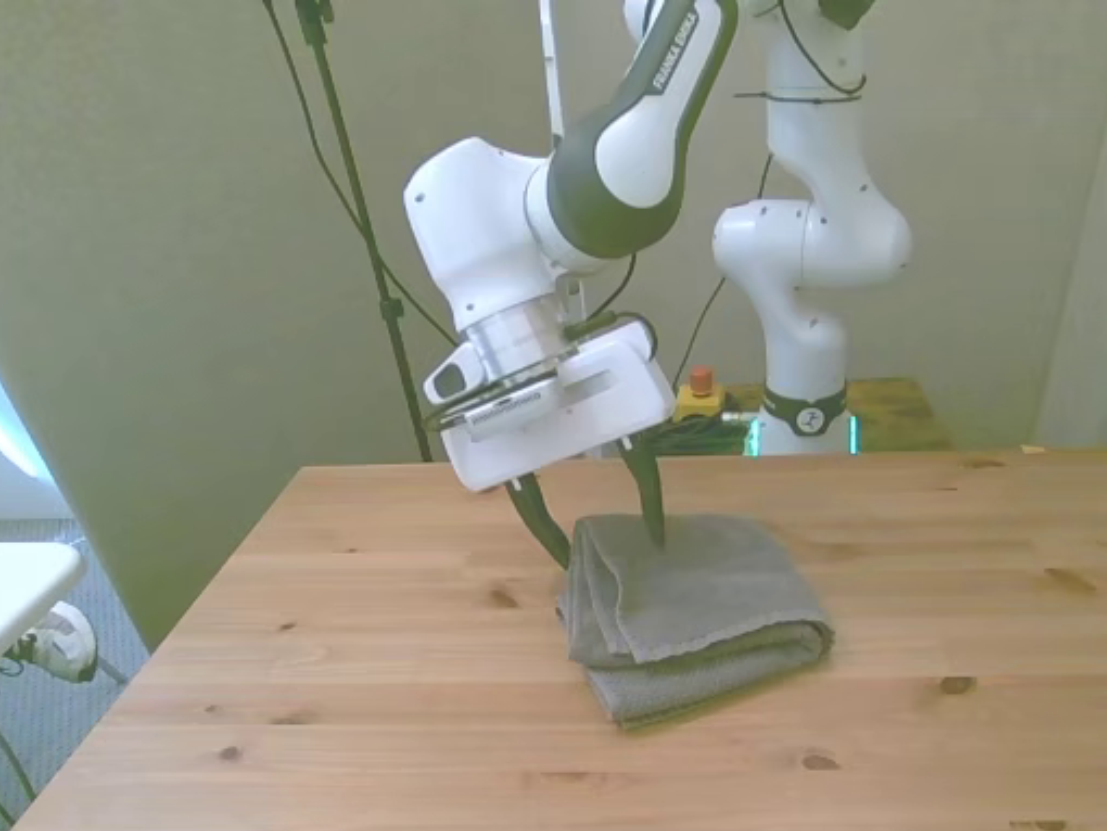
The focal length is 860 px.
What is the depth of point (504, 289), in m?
0.653
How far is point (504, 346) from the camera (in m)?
0.660
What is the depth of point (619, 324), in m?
0.673
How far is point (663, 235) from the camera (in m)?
0.640
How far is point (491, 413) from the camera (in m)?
0.713
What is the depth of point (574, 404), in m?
0.690
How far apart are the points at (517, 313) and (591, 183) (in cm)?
11.5
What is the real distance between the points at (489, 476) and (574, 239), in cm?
21.3
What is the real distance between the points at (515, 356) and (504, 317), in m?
0.030
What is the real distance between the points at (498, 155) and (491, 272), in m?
0.098
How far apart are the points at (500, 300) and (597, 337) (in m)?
0.080
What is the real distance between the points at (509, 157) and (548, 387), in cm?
18.1
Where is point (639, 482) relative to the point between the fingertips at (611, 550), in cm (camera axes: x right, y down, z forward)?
2.6, -5.7, -4.0
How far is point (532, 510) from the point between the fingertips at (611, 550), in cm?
7.5
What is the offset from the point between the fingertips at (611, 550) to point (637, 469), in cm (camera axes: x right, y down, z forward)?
2.5, -6.7, -4.4
